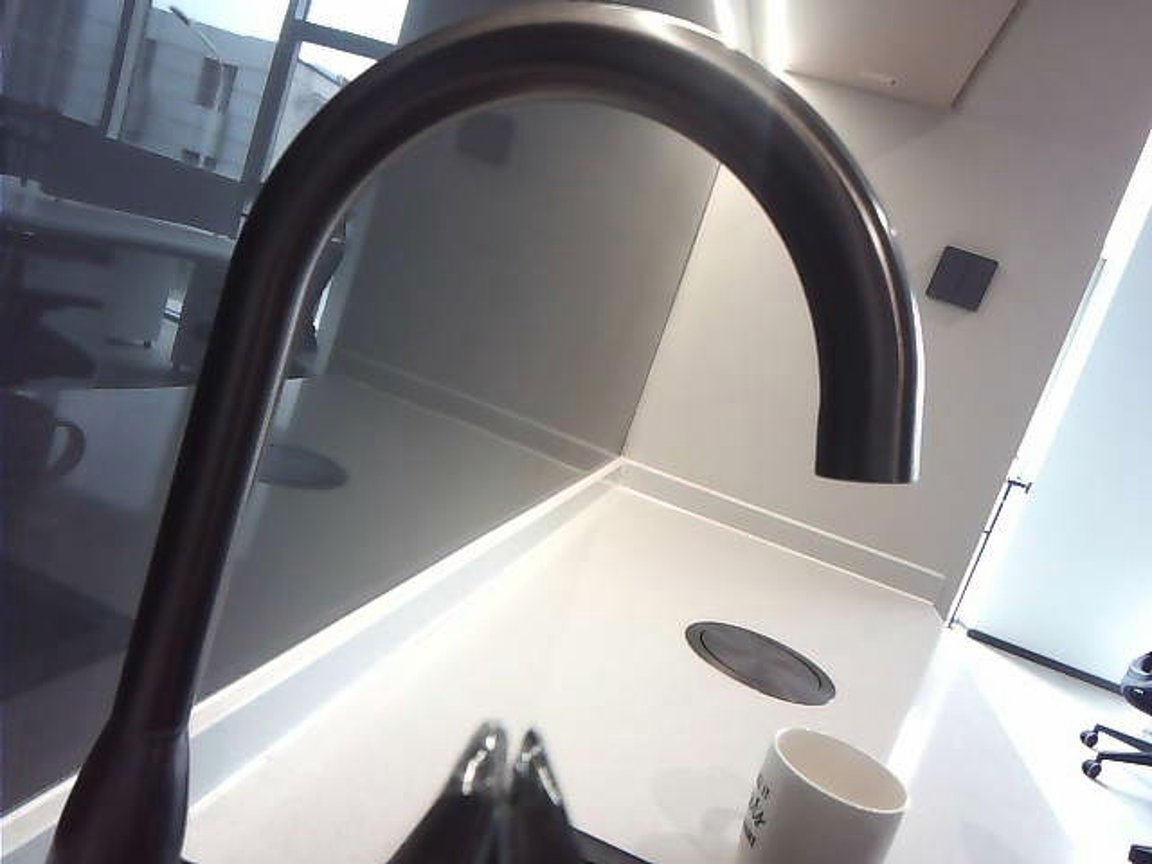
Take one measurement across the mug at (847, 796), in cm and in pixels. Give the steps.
Physical size: about 9.4 cm
Opposite edges: (751, 796), (906, 796)
Size in pixels = 906 - 751 = 155 px
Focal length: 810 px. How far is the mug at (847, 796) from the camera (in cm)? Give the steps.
Depth = focal length * physical size / size in pixels = 810 * 9.4 / 155 = 49.1 cm
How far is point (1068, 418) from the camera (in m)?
3.196
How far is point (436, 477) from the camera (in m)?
0.682
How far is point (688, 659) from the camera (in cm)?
83.1
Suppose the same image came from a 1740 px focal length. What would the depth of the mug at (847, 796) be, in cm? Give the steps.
Depth = focal length * physical size / size in pixels = 1740 * 9.4 / 155 = 105.5 cm
